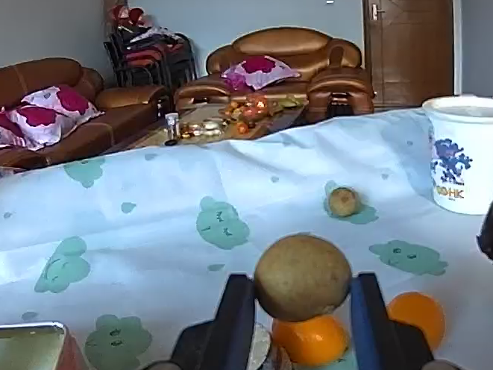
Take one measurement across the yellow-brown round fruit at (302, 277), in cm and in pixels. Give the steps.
Real size ~ 2.3 cm
Endpoints: (289, 236), (314, 316)
Size in pixels = sqrt((314 - 289)**2 + (316 - 236)**2) = 84 px
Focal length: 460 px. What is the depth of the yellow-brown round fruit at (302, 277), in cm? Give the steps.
Depth = focal length * real size / size in pixels = 460 * 2.3 / 84 = 12.6 cm
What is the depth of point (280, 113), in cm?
236.5
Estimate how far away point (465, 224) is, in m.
0.39
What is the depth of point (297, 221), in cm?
41.6
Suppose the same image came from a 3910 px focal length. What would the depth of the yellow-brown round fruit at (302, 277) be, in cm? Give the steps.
Depth = focal length * real size / size in pixels = 3910 * 2.3 / 84 = 107.1 cm
